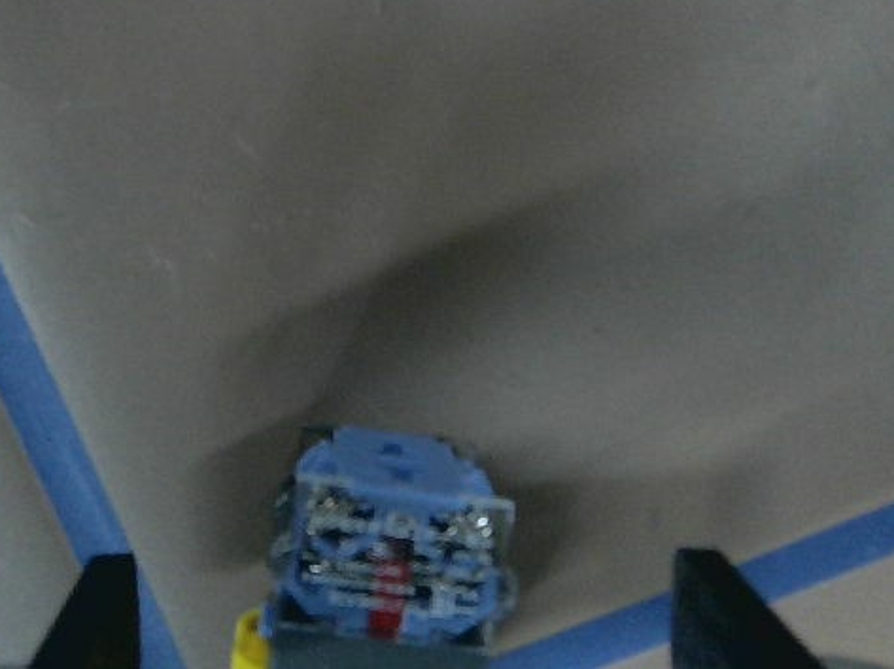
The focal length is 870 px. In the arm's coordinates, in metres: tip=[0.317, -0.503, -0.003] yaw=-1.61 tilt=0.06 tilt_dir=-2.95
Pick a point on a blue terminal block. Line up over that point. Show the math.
Blue terminal block: at (395, 586)
Spot straight below the gripper: (410, 564)
Error right in the picture ~ -0.006 m
Error up in the picture ~ 0.013 m (as if seen from straight overhead; perspective puts the point's pixel below the landing spot)
Picture right, in the arm's axes = (cos(yaw), sin(yaw)) = (cos(-1.61), sin(-1.61)) = (-0.039, -0.999)
Picture up, in the arm's axes = (-sin(yaw), cos(yaw)) = (0.999, -0.039)
Move = error right * picture right + error up * picture up = -0.006 * (-0.039, -0.999) + 0.013 * (0.999, -0.039) = (0.013, 0.005) m
New position = tip + move = (0.317, -0.503) + (0.013, 0.005) = (0.330, -0.498) m
Distance to move = sqrt(0.013**2 + 0.005**2) = 0.014 m
Already lined up (within 0.02 m)? 0.014 < 0.02, so yes
